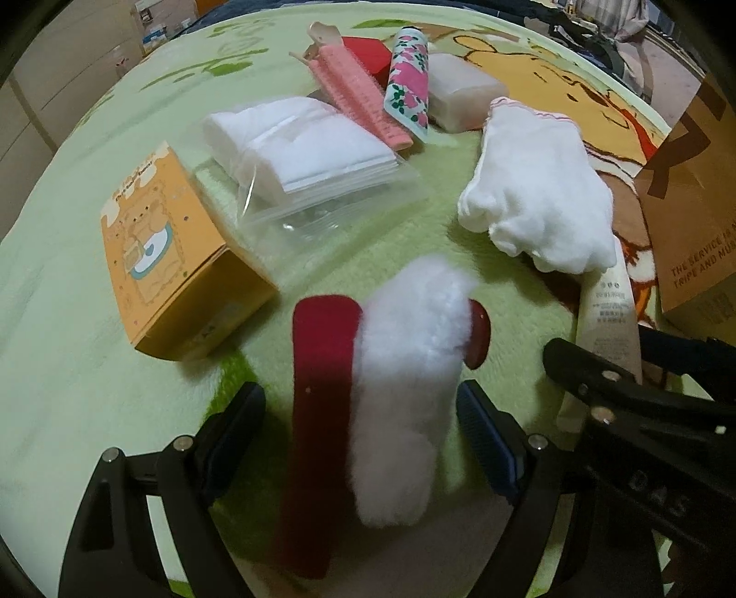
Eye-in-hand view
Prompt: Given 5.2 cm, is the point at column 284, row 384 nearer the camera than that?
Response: no

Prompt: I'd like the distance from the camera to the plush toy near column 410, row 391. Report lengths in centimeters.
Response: 7.4 cm

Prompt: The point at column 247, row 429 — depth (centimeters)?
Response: 8.5 cm

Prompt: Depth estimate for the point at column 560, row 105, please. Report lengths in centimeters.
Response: 18.6 cm

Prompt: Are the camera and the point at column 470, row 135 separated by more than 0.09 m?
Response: yes

